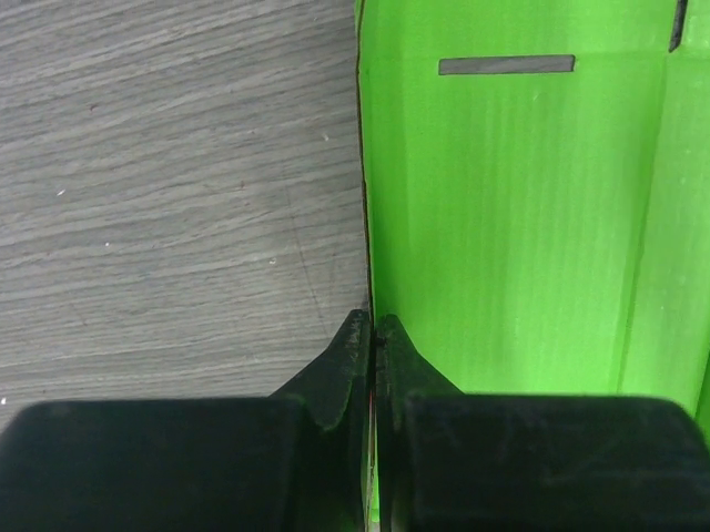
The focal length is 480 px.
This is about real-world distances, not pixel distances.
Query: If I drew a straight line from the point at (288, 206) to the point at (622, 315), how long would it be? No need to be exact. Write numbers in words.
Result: ten centimetres
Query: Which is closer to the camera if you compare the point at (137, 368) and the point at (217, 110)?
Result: the point at (217, 110)
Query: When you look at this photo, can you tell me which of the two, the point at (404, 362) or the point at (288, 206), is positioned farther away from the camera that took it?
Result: the point at (288, 206)
